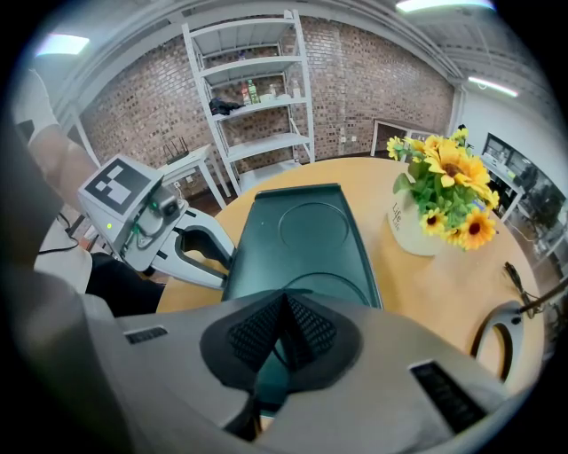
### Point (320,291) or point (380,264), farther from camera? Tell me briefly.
Given point (320,291) and point (380,264), the farther one from the lens is point (380,264).

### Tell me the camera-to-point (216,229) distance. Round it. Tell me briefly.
Point (216,229) has a depth from the camera of 17cm.

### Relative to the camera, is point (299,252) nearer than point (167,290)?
yep

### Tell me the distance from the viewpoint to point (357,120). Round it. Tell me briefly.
Relative to the camera, point (357,120) sits at a depth of 178cm.

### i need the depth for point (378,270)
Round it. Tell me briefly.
From the lens, point (378,270) is about 16cm away.

